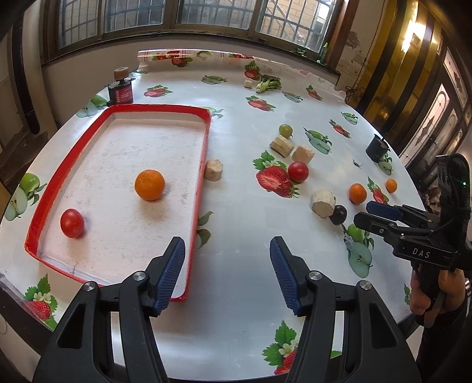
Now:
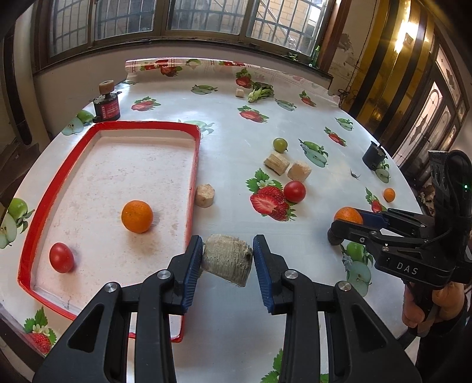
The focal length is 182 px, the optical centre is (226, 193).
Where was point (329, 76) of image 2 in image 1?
[337, 73]
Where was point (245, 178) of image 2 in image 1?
[252, 158]
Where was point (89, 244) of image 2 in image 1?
[100, 212]
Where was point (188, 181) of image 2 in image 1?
[198, 157]
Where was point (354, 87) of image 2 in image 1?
[361, 84]
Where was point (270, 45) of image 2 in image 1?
[279, 41]
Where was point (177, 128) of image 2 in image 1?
[189, 111]
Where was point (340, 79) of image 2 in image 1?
[347, 76]
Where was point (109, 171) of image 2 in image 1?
[123, 148]
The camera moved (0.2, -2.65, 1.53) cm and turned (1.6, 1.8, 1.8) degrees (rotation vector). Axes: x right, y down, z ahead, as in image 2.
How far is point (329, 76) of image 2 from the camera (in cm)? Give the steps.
Match in image 1: (337, 73)
Lens distortion: too large to triangulate
Estimated depth ≈ 107.7 cm
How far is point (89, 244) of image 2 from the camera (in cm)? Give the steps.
Match in image 1: (100, 212)
Lens distortion: too large to triangulate
Estimated depth ≈ 15.7 cm
